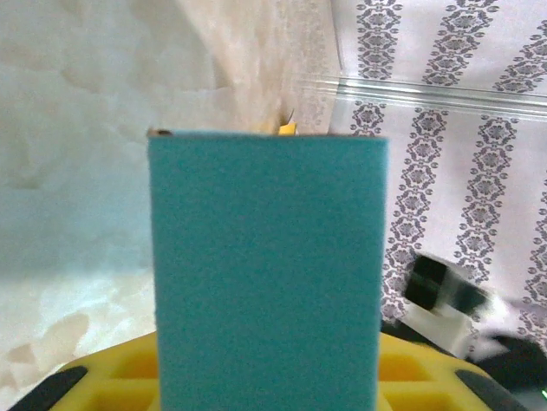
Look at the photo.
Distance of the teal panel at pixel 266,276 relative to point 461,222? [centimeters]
77.4cm
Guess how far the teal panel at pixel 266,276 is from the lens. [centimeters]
4.9cm
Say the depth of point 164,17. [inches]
7.0in
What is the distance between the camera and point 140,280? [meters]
0.201m
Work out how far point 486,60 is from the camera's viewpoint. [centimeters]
61.5cm
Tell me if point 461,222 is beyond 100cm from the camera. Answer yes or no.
no
